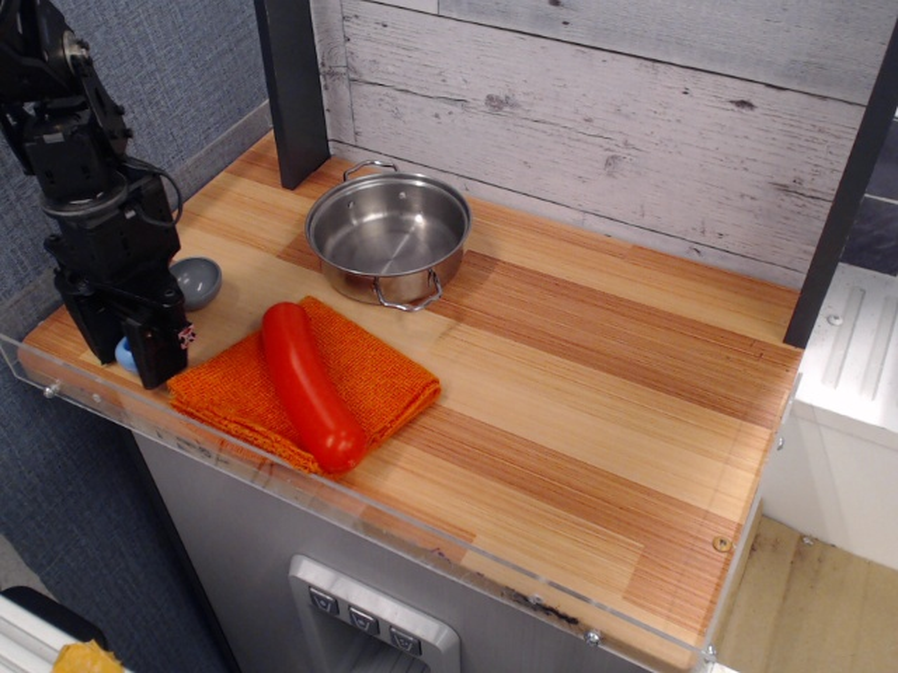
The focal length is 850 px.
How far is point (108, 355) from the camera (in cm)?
48.0
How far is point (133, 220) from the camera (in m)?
0.42
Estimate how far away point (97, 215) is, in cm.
39.7
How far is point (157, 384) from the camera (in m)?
0.45
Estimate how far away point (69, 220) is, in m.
0.41
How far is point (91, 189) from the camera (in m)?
0.40
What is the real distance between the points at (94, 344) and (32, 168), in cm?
10.9
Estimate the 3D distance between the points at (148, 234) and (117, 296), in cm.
4.1
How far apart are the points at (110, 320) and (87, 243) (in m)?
0.07
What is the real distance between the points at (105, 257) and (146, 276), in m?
0.02
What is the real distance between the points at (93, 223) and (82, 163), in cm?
2.9
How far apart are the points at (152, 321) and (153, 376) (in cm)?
3.5
